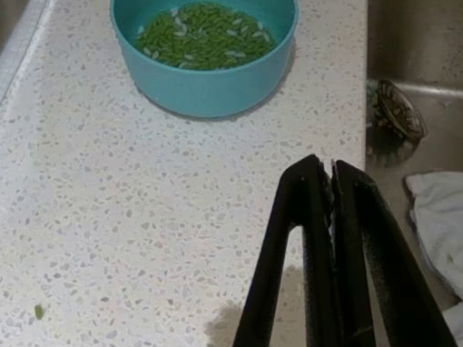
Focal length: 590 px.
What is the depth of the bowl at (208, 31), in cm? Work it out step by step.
Actual size ≈ 10.6 cm
Endpoints: (115, 31), (293, 31)
Size in pixels = 293 - 115 = 178 px
Distance = focal length · actual size / size in pixels = 590 · 10.6 / 178 = 35.1 cm
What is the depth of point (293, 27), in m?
0.322
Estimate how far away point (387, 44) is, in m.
0.585
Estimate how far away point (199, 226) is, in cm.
31.4
